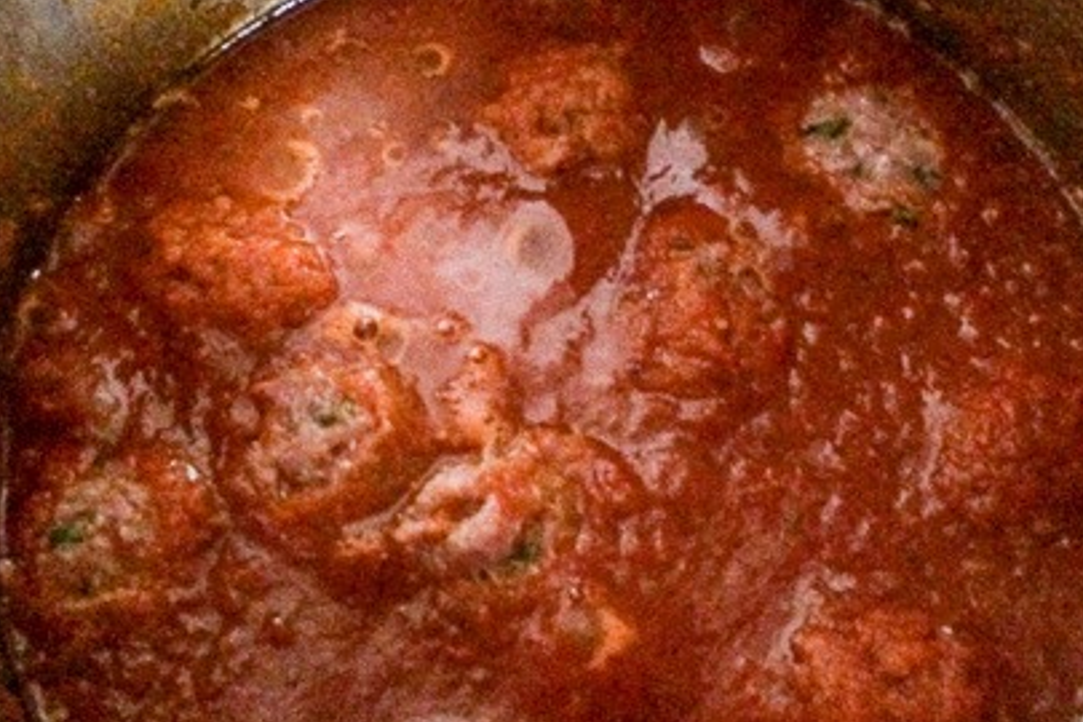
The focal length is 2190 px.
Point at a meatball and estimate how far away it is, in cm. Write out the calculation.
Pixel: (514, 504)
Edge pixels: (370, 549), (627, 469)
Apparent size = sqrt((627 - 370)^2 + (549 - 469)^2) = 269 px
Real size: about 4.3 cm
Depth = focal length * real size / apparent size = 2190 * 4.3 / 269 = 35.0 cm
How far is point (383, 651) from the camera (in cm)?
34.5
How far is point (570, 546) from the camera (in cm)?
34.9
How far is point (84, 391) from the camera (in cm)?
36.9
